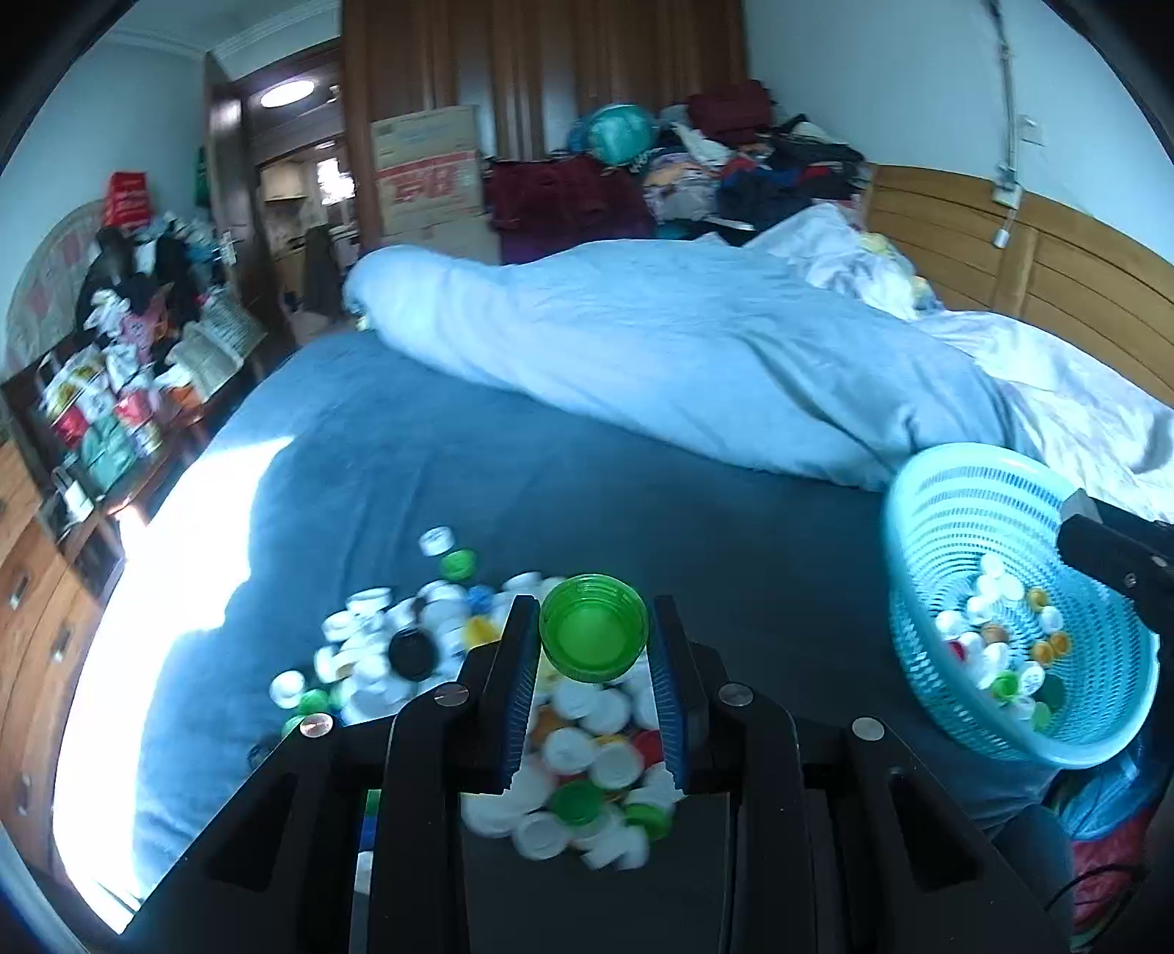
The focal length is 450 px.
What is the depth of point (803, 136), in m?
1.113
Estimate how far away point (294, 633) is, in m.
0.349
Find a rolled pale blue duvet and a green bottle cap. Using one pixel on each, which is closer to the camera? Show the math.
Rolled pale blue duvet: pixel (698, 366), depth ≈ 64.5 cm
Green bottle cap: pixel (593, 629), depth ≈ 11.7 cm
Compare the depths: 11.7 < 64.5
Closer: green bottle cap
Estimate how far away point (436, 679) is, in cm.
28.8
